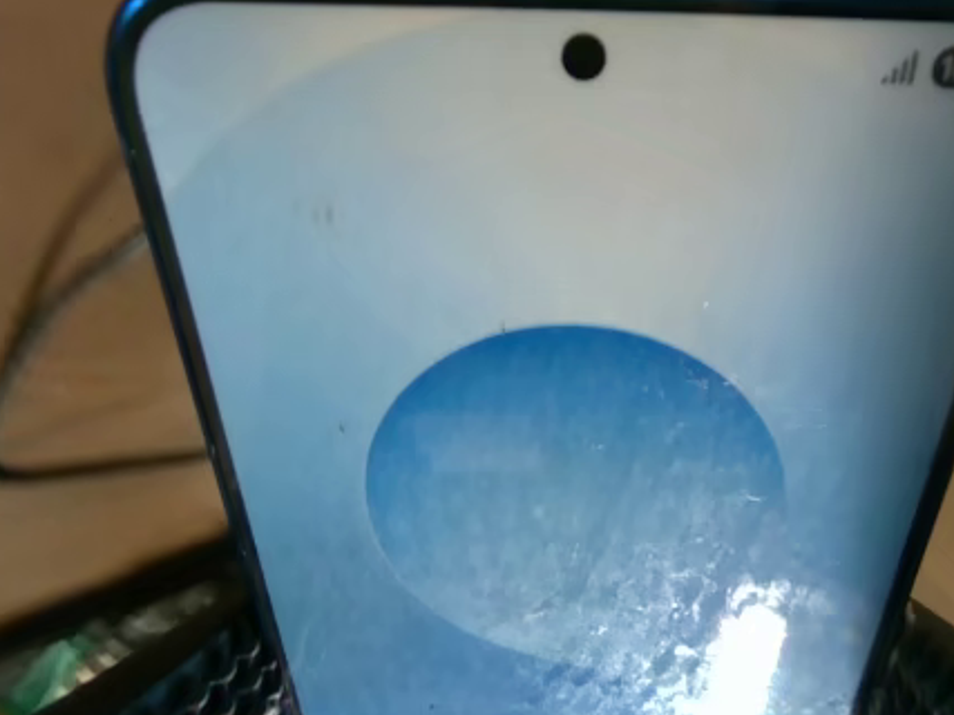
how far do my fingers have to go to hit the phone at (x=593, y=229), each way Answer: 2mm to the right, 55mm up and 7mm back
